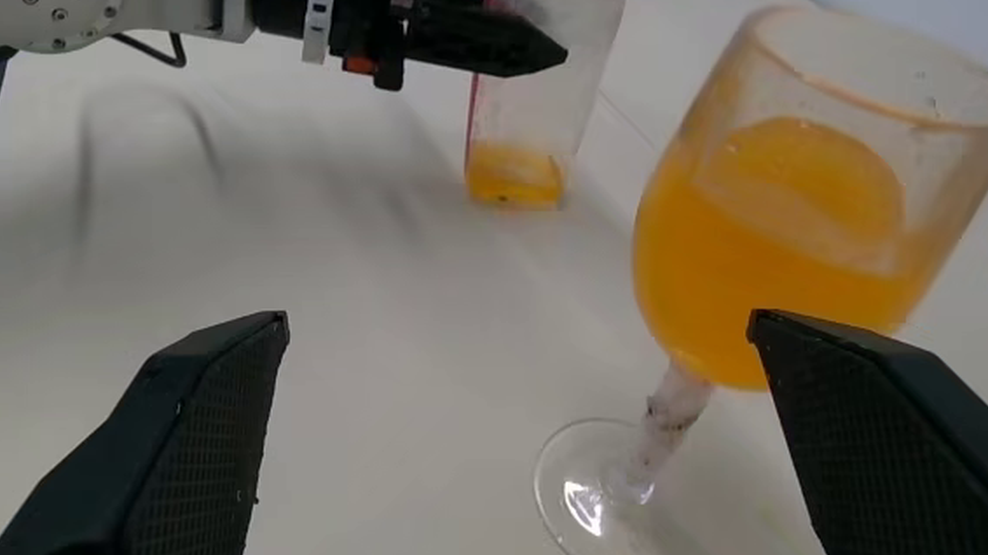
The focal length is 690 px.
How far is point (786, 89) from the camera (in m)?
0.14
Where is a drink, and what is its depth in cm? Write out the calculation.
Location: (782, 219)
Opposite edges: (638, 294), (897, 179)
Size in pixels = √((897 - 638)² + (294 - 179)²) = 283 px
Actual size ≈ 6.2 cm
Distance = focal length · actual size / size in pixels = 690 · 6.2 / 283 = 15.1 cm
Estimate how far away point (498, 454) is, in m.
0.26
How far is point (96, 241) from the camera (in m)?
0.31
